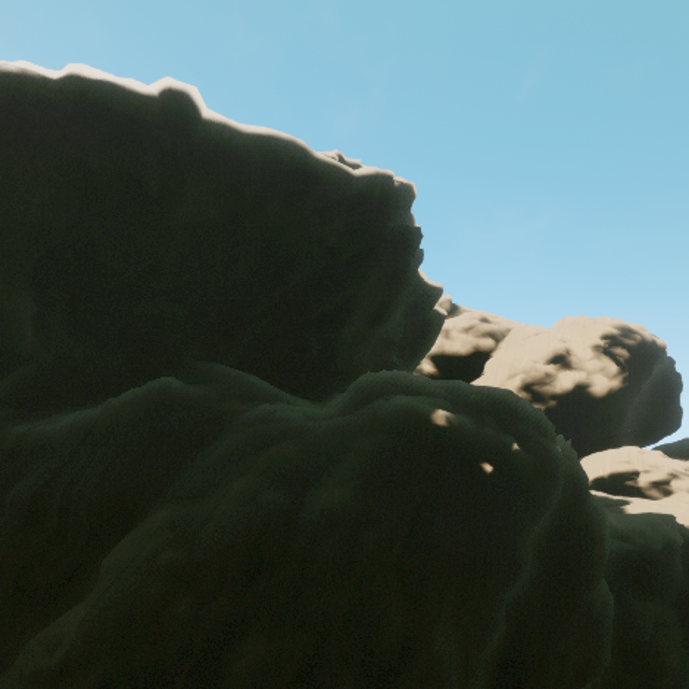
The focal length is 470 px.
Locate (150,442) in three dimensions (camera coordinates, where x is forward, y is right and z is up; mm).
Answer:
(19277, -7843, -3999)

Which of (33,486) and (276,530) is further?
(33,486)

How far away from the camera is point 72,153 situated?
26932 millimetres

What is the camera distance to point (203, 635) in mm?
11642

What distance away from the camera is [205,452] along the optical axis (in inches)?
723

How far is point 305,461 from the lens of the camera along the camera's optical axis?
52.3ft

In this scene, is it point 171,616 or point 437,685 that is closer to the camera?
point 437,685

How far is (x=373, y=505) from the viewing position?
12.8m

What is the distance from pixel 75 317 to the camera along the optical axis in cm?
2521

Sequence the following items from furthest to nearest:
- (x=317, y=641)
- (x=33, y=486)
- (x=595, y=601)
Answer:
(x=33, y=486) → (x=595, y=601) → (x=317, y=641)

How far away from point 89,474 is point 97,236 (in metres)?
14.0

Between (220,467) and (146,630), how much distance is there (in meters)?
6.18

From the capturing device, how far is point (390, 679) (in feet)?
33.3

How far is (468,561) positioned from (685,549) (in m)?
20.5

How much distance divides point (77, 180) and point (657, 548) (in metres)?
35.0

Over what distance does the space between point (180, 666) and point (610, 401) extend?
82.8m

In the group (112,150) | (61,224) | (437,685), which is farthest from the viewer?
(112,150)

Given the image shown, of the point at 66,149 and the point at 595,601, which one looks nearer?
the point at 595,601

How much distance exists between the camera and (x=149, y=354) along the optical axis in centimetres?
2598

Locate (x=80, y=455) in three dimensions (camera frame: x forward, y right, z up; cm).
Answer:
(2011, -1114, -472)

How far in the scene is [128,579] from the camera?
1302cm

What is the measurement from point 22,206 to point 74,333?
24.0 feet

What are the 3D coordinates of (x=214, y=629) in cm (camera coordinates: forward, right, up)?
(1179, -326, -717)
